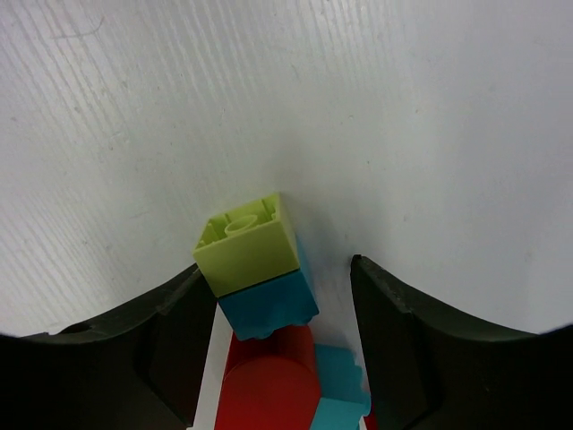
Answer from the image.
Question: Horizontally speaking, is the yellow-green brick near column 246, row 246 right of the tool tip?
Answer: no

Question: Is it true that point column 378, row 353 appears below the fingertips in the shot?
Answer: yes

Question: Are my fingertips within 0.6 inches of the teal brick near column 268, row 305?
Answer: no

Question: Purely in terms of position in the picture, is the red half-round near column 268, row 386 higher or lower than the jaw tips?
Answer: lower

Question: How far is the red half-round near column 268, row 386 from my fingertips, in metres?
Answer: 0.05 metres

